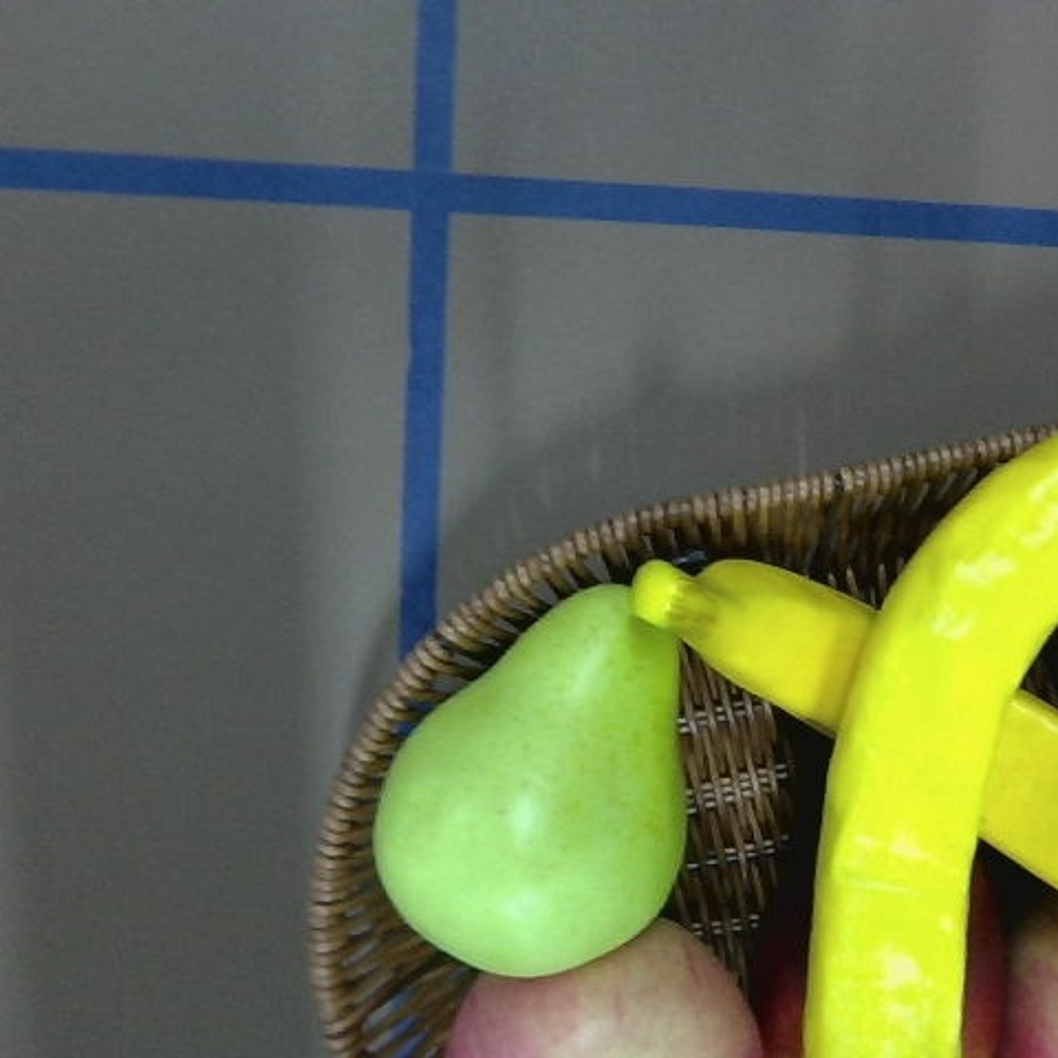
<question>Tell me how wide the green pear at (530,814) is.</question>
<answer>0.07 metres.</answer>
